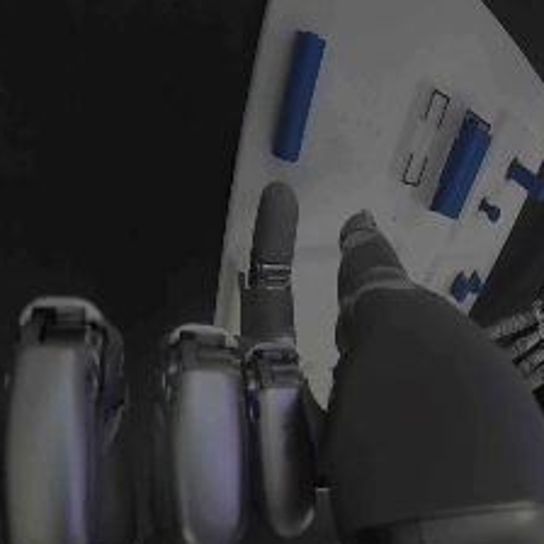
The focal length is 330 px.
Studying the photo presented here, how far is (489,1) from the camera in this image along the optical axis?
181mm

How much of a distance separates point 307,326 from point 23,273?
0.184 m

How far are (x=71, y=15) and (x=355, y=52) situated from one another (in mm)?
140

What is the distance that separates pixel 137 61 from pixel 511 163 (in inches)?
13.37

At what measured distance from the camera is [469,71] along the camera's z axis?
0.672 ft

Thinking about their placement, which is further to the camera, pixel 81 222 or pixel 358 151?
pixel 358 151

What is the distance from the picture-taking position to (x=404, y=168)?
220mm

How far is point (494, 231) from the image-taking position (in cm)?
33.0

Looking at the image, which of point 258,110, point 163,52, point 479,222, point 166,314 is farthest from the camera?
point 479,222

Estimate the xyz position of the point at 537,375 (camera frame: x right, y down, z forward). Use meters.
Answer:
(0.364, 0.109, 0.344)

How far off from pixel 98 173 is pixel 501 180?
35.3 centimetres

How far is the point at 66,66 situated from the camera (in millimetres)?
113

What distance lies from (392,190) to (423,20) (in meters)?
0.099

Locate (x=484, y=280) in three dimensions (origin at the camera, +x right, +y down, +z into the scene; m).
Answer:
(0.284, 0.005, 0.379)

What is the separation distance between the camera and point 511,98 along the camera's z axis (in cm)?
23.9

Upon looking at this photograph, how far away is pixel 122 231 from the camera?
0.517 feet

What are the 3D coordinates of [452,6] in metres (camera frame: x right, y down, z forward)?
(0.116, -0.147, 0.173)

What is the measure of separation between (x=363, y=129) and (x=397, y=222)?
80 mm

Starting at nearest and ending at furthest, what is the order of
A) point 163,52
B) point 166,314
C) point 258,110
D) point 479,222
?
point 163,52 → point 258,110 → point 166,314 → point 479,222

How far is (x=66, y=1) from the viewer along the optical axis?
101 mm

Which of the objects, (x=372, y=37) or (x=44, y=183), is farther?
(x=372, y=37)

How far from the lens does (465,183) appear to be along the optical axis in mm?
215

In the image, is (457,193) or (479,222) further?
(479,222)
